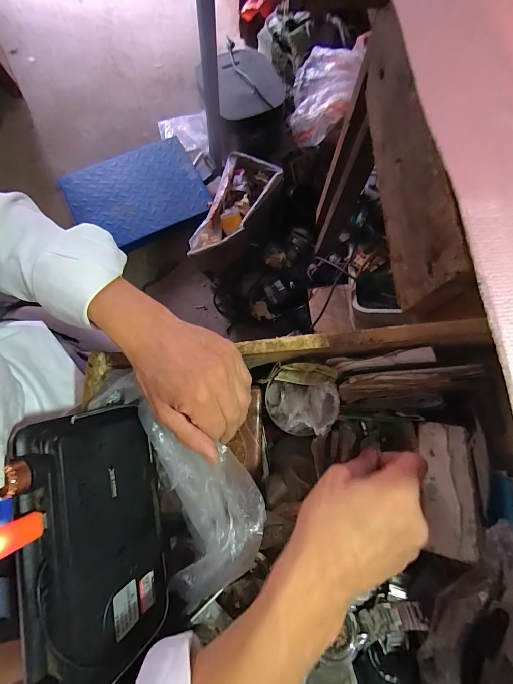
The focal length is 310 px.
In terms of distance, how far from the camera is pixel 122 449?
0.985ft

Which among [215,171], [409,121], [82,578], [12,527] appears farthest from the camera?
[215,171]

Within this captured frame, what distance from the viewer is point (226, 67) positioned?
959 mm

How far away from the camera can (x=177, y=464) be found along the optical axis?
0.969 ft

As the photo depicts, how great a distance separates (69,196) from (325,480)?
1.15m

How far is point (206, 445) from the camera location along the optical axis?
276 mm

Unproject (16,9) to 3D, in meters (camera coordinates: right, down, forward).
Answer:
(-0.901, -1.248, 1.088)

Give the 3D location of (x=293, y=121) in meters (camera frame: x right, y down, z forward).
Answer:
(0.120, -0.718, 0.971)

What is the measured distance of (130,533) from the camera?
29.2cm

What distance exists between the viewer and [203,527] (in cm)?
27.4

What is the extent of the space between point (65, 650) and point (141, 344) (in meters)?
0.23

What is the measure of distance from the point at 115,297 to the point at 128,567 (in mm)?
244

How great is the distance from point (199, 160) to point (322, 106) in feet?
1.54

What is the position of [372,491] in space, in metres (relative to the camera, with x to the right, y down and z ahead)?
(0.087, 0.111, 0.238)

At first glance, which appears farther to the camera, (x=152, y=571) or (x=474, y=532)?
(x=152, y=571)

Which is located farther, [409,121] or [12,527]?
[409,121]

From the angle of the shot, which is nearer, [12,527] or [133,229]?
[12,527]

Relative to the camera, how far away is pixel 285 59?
1.03 meters

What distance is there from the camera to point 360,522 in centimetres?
22.9

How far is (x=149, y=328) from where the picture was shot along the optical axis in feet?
0.92

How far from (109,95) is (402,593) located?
160.7 cm

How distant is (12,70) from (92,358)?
1.50 metres

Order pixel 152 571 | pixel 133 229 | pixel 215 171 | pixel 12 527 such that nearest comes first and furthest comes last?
pixel 12 527
pixel 152 571
pixel 133 229
pixel 215 171
